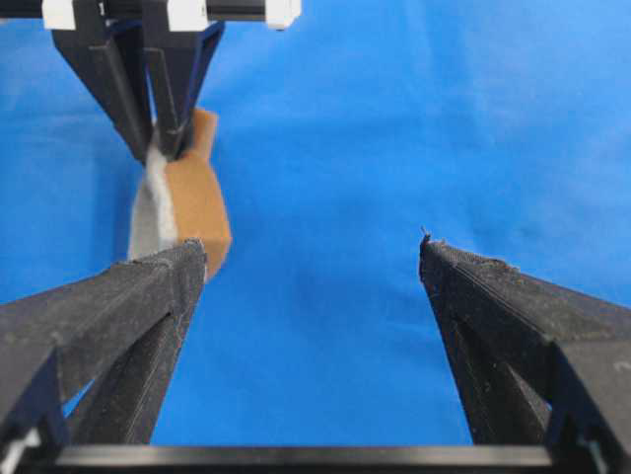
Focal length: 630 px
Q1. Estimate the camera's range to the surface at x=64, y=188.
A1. 35.1 cm

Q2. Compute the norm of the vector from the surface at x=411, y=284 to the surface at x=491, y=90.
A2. 13.7 cm

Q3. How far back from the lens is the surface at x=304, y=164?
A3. 34.9 cm

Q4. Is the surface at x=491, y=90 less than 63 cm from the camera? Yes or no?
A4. Yes

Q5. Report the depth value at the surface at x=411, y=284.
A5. 30.9 cm

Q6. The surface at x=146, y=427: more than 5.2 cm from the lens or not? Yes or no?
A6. Yes

